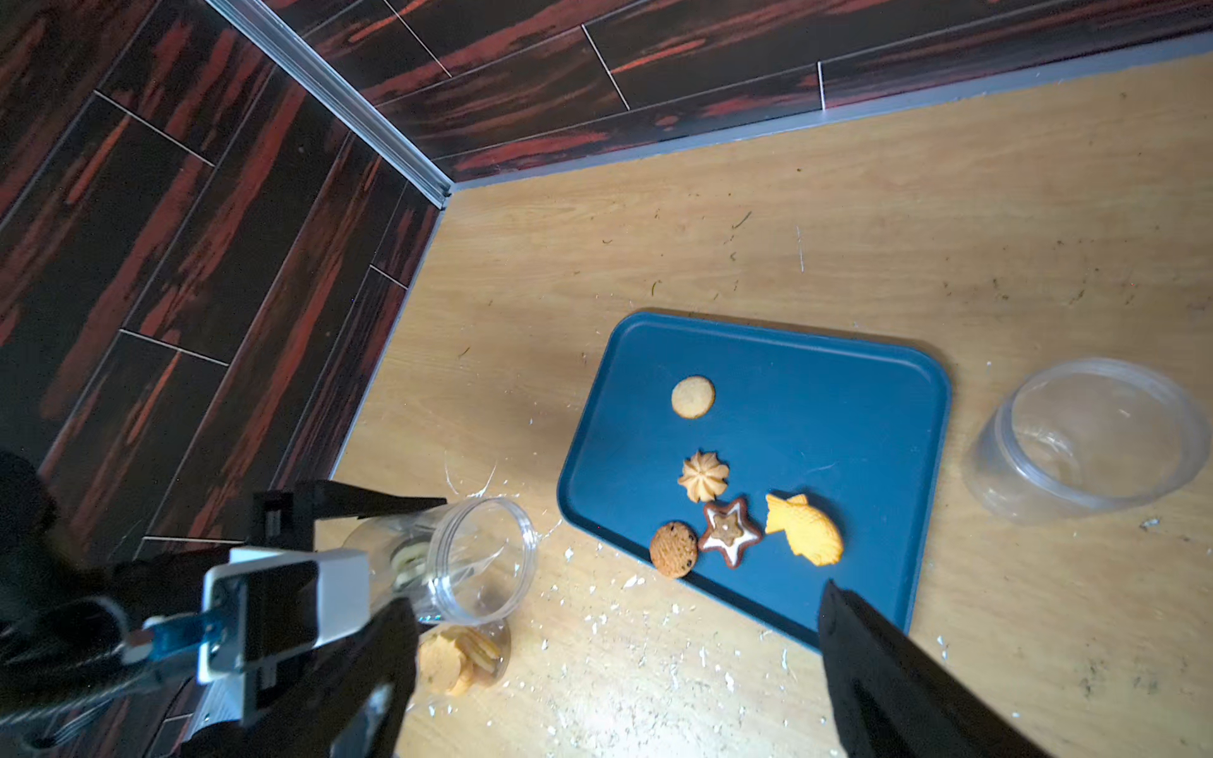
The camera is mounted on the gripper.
Question: Suppose the fish cookie at (805, 529) and the tilted jar switched positions. On which side of the fish cookie at (805, 529) would the tilted jar then be, right or left?
Answer: right

Question: Sweeping the gripper from the image's right edge toward its left edge, which object does it meet first, the tilted jar or the swirl cookie at (702, 477)?
Answer: the swirl cookie

Question: If the image is read out row by row starting from the top, is the plain round cookie at (692, 395) reached before the fish cookie at (805, 529)?
Answer: yes

Question: In a camera frame with z pointing forward, is the z-offset from the tilted jar to the star cookie at (729, 532) negative or positive?
Answer: positive

Question: Should the photographer's focus distance for the star cookie at (729, 532) be set farther or nearer compared with that for the tilted jar?
Answer: farther

